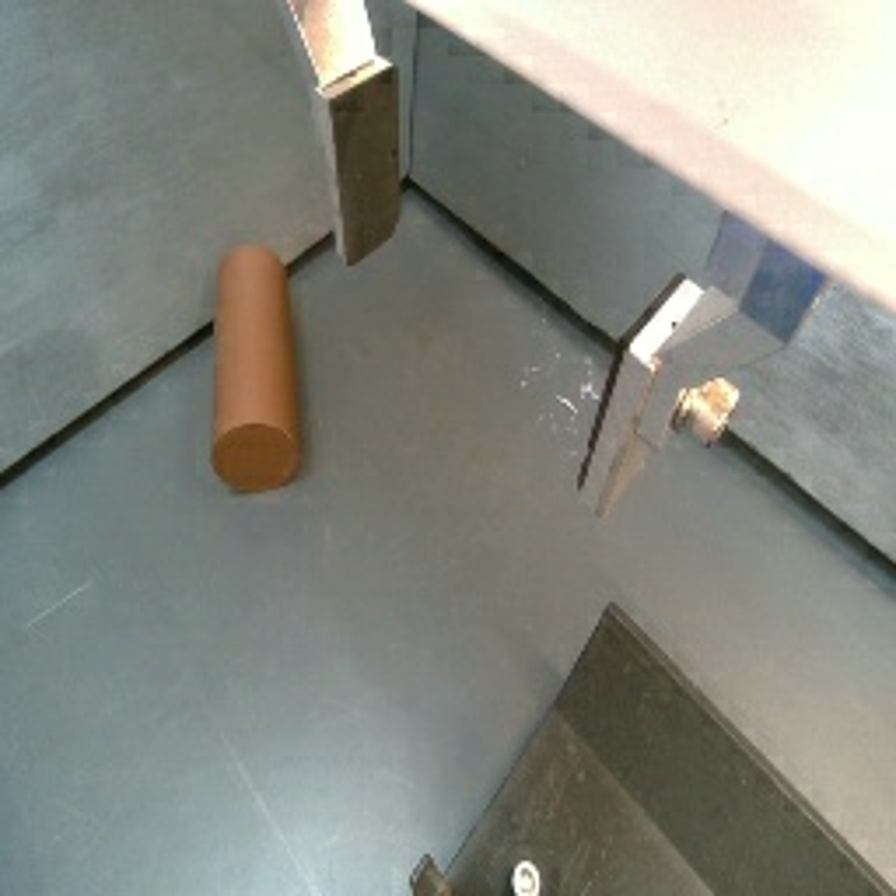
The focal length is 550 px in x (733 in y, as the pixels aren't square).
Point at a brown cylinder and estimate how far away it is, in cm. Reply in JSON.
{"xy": [257, 414], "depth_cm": 25.2}
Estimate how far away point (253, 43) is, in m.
0.33
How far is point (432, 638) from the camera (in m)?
0.24
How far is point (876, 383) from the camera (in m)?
0.25
